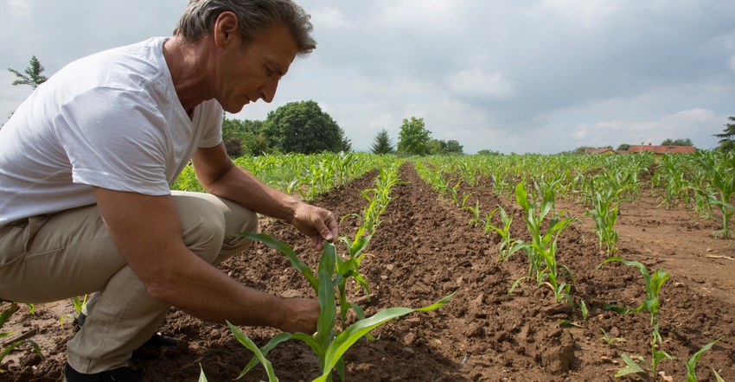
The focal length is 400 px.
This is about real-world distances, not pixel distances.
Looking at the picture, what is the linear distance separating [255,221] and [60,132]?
98cm

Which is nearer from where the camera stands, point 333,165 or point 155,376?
point 155,376

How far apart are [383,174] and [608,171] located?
394cm

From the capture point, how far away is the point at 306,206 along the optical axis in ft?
5.92

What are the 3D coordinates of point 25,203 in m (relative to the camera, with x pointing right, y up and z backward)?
(-1.12, -0.04, -1.32)

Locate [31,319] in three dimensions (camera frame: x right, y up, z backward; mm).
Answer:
(-1674, -640, -2008)

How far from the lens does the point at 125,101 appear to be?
1.15 metres

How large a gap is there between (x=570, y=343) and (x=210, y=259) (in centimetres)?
152

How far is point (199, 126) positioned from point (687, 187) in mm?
5768

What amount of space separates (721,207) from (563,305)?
8.39ft

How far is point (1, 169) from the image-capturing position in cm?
129

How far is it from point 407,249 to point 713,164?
14.8 ft

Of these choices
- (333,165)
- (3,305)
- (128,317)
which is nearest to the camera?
(128,317)

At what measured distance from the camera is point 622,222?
4352 millimetres

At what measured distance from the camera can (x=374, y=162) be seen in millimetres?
15156

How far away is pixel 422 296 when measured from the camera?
91.3 inches

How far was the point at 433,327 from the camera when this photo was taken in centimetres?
195

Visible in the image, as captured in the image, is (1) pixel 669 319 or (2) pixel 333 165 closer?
(1) pixel 669 319

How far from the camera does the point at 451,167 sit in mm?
12875

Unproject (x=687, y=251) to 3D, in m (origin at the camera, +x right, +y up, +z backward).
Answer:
(2.48, -0.47, -3.12)

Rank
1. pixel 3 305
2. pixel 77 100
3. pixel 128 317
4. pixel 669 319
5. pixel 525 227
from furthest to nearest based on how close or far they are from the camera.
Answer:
pixel 525 227
pixel 3 305
pixel 669 319
pixel 128 317
pixel 77 100

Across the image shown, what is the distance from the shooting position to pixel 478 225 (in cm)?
404

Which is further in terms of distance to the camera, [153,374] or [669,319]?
[669,319]
